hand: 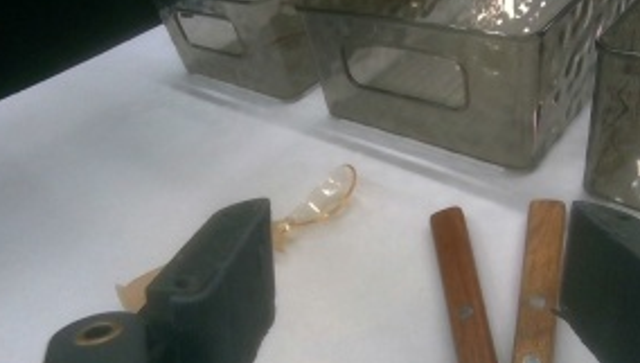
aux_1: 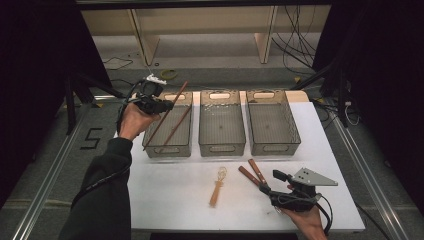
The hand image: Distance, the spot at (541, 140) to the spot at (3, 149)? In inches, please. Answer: Roughly 16.1 in
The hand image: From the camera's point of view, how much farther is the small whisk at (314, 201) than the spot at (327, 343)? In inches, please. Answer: Roughly 2.9 in
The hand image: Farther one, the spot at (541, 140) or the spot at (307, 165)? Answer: The spot at (307, 165)
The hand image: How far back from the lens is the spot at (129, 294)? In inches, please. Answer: Roughly 9.4 in
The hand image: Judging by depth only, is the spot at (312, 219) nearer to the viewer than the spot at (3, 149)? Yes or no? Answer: Yes
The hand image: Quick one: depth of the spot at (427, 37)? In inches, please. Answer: Roughly 9.3 in
